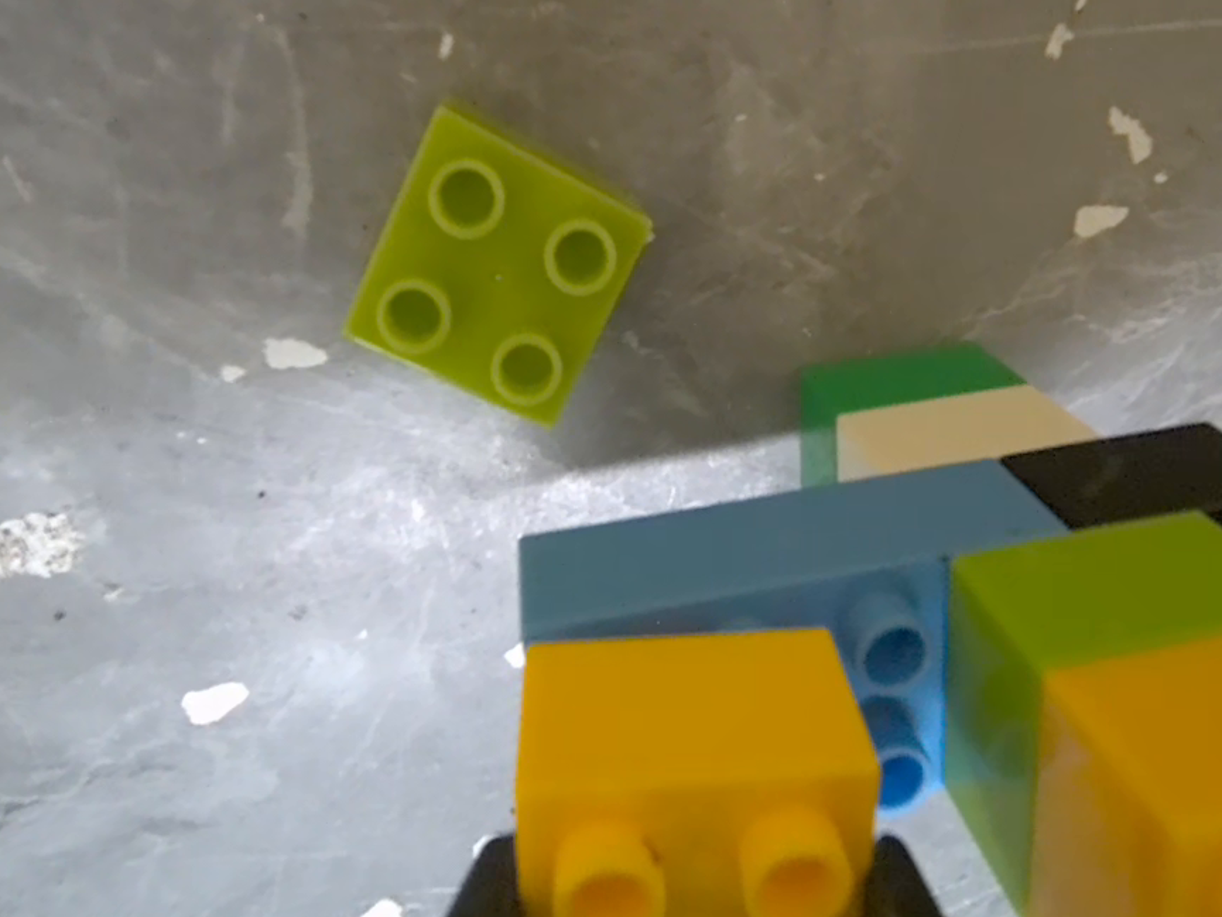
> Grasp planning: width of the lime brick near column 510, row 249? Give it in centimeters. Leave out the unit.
3.1
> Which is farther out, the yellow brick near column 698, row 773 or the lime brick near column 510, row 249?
lime brick
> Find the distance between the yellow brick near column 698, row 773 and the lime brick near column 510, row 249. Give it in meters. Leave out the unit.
0.069
